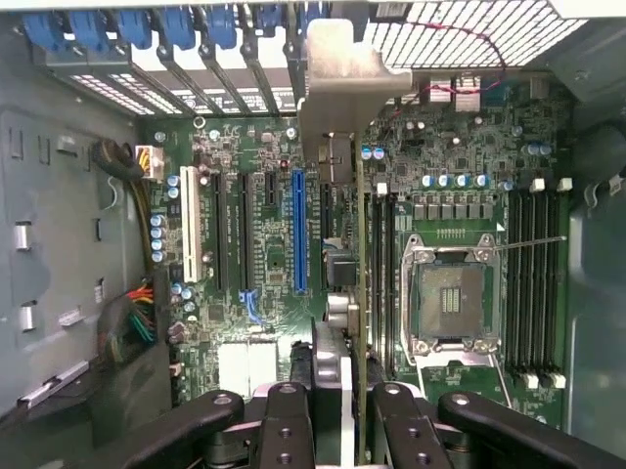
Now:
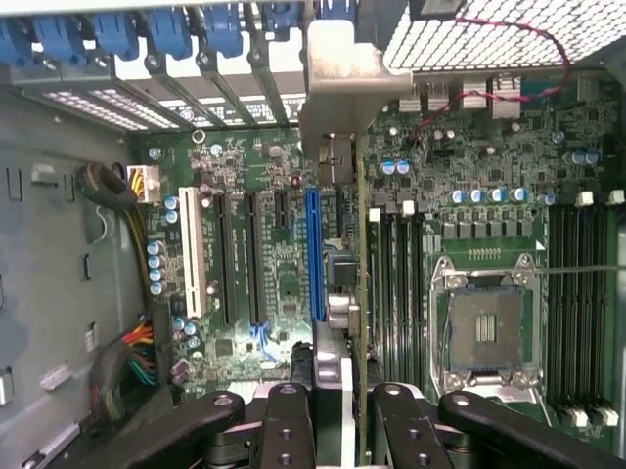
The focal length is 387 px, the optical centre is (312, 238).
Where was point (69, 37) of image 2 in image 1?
[97, 28]
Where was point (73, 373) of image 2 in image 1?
[85, 318]
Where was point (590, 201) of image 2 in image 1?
[542, 187]
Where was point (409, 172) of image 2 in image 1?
[384, 158]
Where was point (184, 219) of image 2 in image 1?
[184, 195]
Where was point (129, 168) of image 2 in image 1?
[137, 147]
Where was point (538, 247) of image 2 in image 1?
[498, 228]
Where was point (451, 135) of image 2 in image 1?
[421, 126]
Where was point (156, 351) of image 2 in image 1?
[156, 311]
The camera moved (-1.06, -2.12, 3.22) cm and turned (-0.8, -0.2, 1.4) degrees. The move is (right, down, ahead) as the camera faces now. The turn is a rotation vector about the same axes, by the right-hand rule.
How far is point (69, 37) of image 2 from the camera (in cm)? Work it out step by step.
Match in image 1: (97, 28)
Lens distortion: small
Corrected for the turn = (97, 28) rotated by (0.8, 0.2, -1.4) degrees = (92, 27)
Shift in x = 92 - 69 = 23 px
Pixels from centre = 92 - 312 = -220 px
Depth = (focal length · move right - pixels from centre · move ahead) / shift = (387 · (-1.06) - (-220) · 3.22) / 23 = (-410.22 - (-708.4)) / 23 = 298.18 / 23 = 13.0 cm
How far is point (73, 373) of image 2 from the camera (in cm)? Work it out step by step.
Match in image 1: (85, 318)
Lens distortion: small
Corrected for the turn = (85, 318) rotated by (0.8, 0.2, -1.4) degrees = (89, 318)
Shift in y = 318 - 373 = -55 px
Pixels from centre = 318 - 238 = 80 px
Depth = (focal length · move down - pixels from centre · move ahead) / shift = (387 · (-2.12) - 80 · 3.22) / (-55) = (-820.44 - 257.6) / (-55) = -1078.04 / (-55) = 19.6 cm
